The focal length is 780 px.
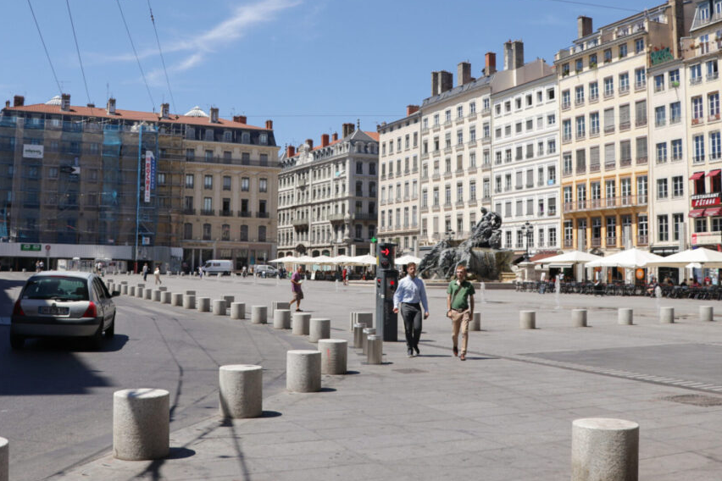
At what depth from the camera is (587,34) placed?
65.9 meters

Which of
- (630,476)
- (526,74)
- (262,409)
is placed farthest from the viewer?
(526,74)

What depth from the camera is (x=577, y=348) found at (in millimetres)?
15189

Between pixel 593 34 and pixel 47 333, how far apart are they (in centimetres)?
5881

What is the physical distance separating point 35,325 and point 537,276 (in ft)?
156

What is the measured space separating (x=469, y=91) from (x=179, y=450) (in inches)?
2960

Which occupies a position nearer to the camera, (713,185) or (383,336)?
(383,336)

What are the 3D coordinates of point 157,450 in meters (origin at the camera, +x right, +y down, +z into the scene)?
(-1.59, 1.64, 6.18)

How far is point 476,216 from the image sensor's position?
77.3m

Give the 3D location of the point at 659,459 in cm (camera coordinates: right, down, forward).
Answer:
(238, 175, 617)

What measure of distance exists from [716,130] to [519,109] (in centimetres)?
2283

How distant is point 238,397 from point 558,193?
6172 centimetres

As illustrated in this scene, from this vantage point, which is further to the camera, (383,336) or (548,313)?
(548,313)

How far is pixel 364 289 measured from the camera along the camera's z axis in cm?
5434

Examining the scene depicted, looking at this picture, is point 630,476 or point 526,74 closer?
point 630,476

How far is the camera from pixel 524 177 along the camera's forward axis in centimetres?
7129

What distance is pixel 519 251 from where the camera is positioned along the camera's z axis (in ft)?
232

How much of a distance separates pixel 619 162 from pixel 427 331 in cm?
4542

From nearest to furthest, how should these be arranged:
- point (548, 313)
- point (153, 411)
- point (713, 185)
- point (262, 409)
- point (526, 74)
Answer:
point (153, 411)
point (262, 409)
point (548, 313)
point (713, 185)
point (526, 74)

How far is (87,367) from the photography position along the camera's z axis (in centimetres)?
1192

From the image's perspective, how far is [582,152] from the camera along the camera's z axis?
6378 cm

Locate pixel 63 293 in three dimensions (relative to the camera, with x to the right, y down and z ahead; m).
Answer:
(-5.40, 0.96, 14.37)

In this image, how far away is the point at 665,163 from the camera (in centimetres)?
5525
